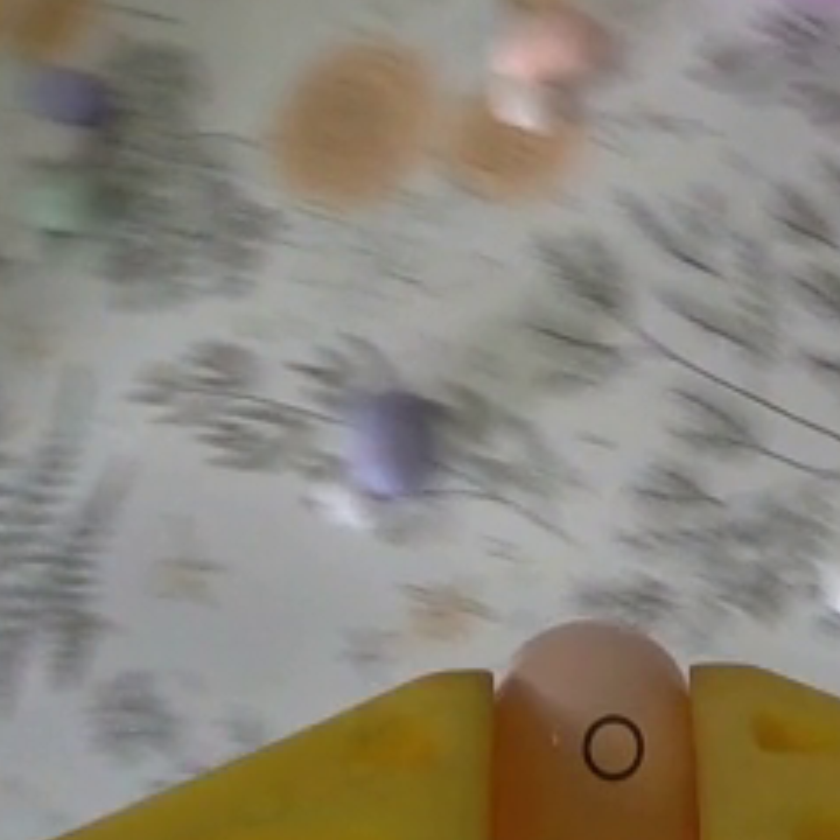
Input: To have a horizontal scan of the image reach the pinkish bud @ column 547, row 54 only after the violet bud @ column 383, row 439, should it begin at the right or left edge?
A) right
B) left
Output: B
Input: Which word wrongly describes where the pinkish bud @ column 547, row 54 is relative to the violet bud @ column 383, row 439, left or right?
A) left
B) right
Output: A
